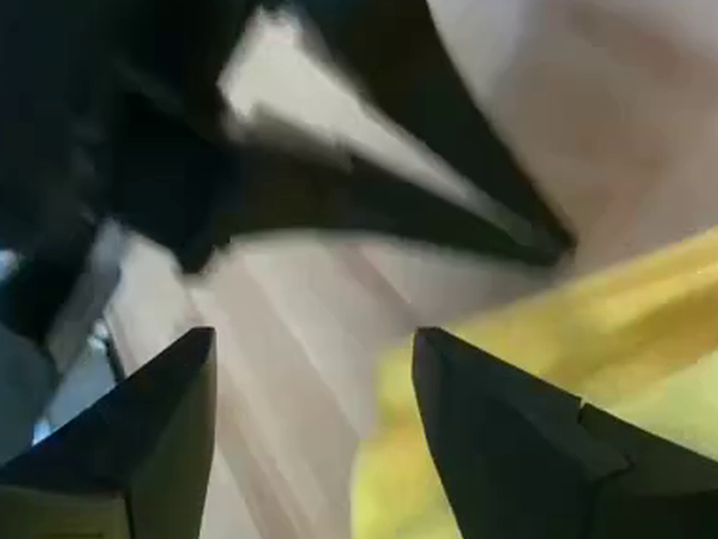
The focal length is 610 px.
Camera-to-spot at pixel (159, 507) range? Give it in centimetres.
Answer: ~6.8 cm
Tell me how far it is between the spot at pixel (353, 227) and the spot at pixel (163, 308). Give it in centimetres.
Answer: ~22.4 cm
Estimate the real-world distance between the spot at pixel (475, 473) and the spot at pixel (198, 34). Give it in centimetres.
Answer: ~7.4 cm
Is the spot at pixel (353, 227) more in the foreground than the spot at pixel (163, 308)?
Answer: yes
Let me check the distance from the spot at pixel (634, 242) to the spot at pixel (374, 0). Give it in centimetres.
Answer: ~7.2 cm
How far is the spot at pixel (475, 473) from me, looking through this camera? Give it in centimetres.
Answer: ~8.8 cm
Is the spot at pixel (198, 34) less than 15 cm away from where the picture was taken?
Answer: yes
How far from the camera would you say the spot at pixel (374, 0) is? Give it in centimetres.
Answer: ~9.5 cm
